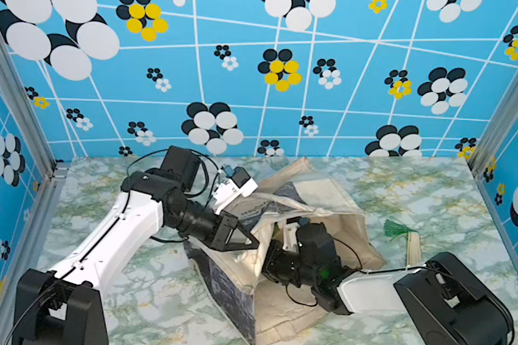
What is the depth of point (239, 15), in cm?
94.8
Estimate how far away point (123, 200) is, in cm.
61.6
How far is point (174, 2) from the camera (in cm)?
92.5
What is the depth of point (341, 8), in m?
0.937
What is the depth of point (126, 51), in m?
1.007
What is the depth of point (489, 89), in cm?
107.4
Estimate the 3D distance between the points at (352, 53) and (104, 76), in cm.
58.0
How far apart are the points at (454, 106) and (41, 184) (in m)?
1.114
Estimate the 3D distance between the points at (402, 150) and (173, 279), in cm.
71.4
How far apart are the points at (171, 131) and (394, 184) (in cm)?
60.7
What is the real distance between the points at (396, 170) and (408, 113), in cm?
16.3
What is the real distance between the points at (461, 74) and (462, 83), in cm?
2.7
